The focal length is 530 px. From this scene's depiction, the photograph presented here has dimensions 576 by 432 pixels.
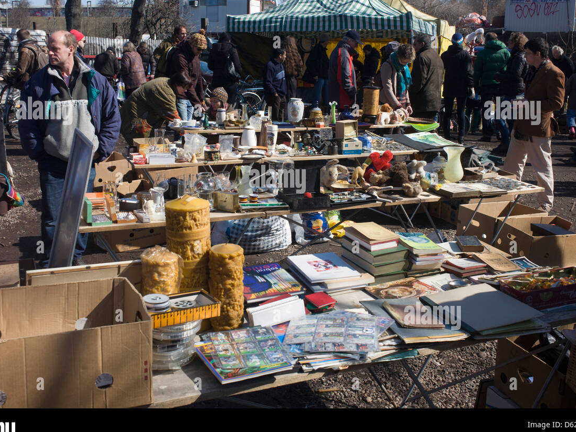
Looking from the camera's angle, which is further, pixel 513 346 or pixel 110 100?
pixel 110 100

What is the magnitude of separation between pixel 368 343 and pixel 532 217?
8.11ft

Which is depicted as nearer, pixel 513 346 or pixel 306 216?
pixel 513 346

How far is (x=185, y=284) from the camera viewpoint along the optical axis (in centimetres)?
250

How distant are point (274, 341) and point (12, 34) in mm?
17164

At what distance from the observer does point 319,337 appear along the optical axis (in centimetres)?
234

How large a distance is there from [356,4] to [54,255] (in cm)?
1161

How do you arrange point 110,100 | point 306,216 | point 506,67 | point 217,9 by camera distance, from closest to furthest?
1. point 110,100
2. point 306,216
3. point 506,67
4. point 217,9

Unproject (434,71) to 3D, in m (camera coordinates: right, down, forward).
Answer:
(2.38, -2.35, 8.62)

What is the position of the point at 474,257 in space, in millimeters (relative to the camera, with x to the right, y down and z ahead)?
(1158, 255, 3320)

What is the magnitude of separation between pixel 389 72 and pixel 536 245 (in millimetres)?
4944

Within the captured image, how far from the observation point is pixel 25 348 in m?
1.71

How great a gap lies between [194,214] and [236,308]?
1.56 feet

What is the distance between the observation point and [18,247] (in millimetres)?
5350

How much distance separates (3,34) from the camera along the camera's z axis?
15.2 meters

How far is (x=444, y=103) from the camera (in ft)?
33.6

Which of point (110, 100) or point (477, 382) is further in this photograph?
point (110, 100)

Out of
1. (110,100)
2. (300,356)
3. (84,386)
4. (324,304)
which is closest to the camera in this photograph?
(84,386)

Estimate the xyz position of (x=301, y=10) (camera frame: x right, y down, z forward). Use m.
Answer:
(0.34, -5.20, 13.33)

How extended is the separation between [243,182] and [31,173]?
5346mm

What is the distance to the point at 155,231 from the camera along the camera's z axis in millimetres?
5486

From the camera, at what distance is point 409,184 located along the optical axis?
4450 millimetres

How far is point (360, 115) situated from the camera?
783 centimetres
